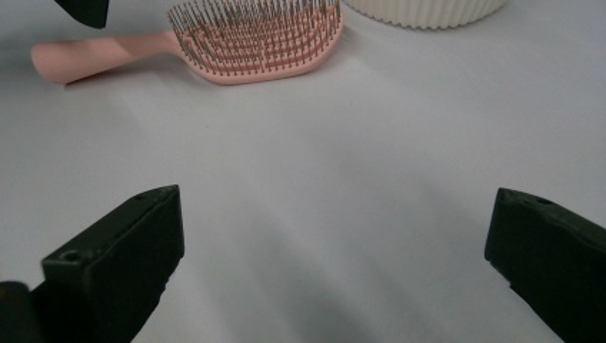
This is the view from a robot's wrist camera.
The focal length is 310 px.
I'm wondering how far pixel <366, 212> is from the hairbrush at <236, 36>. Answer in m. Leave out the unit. 0.164
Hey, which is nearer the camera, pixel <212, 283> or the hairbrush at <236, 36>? pixel <212, 283>
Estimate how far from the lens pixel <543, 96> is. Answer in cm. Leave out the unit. 18.2
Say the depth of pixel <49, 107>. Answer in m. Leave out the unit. 0.229
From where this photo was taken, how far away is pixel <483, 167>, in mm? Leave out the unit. 160
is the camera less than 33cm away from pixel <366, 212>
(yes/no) Yes.
